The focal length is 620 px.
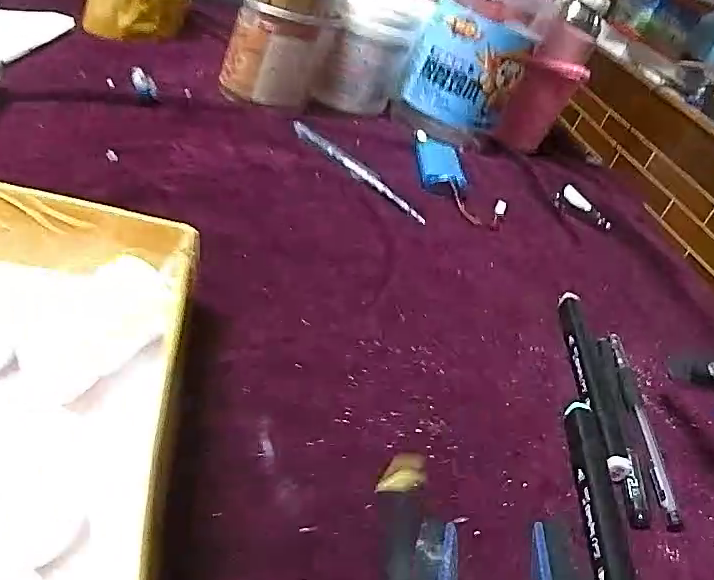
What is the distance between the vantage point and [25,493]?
17.2 cm

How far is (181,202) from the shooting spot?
1.113ft

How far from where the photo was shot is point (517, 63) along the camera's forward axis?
500 mm

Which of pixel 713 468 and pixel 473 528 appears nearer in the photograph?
pixel 473 528

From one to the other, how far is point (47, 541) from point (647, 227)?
552 mm

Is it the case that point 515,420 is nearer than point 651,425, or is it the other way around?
point 515,420

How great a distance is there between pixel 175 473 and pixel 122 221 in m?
0.104

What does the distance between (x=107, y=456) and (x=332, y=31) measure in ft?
1.244

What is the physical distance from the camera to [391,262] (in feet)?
1.188

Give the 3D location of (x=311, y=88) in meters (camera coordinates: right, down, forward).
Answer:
(-0.043, -0.166, 0.493)

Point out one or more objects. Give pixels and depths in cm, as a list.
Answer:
- thin metal rod (358, 173): 43.2 cm
- yellow-rimmed box (168, 363): 18.7 cm
- blue battery pack (440, 163): 47.1 cm
- tape roll (135, 3): 50.8 cm

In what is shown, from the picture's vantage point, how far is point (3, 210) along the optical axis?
23.2cm

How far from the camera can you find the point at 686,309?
1.517ft

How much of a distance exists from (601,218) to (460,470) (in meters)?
0.368

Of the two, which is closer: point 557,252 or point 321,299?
point 321,299

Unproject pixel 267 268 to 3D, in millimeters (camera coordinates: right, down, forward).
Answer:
(-46, -12, 317)

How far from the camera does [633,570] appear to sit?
8.75 inches

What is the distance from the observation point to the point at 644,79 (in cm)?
119.2
